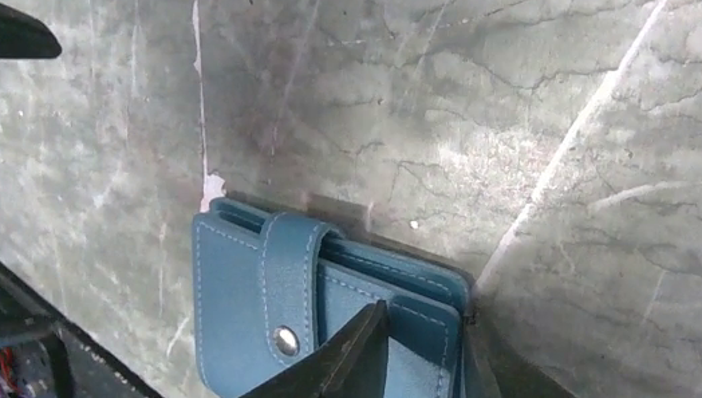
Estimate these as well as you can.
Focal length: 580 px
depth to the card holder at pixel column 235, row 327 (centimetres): 19
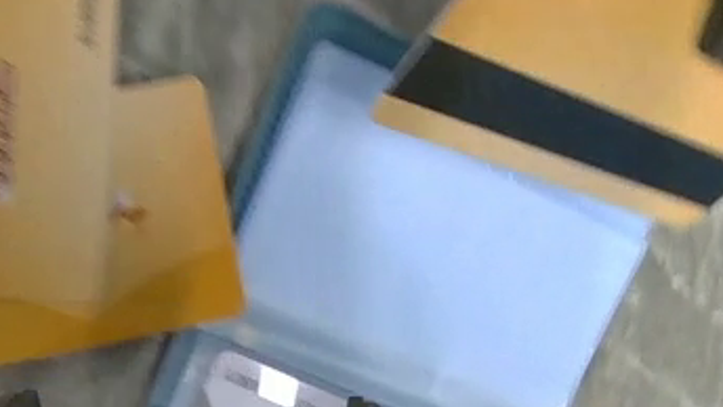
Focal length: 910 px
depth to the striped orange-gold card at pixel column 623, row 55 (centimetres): 17
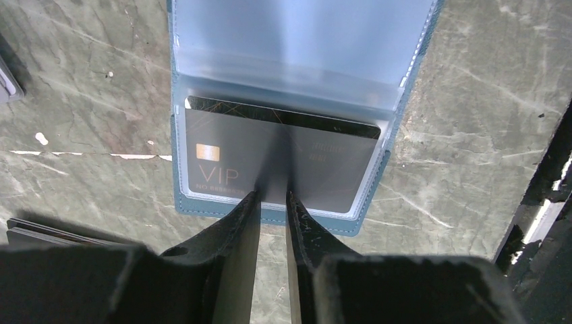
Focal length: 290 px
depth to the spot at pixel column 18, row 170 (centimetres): 17
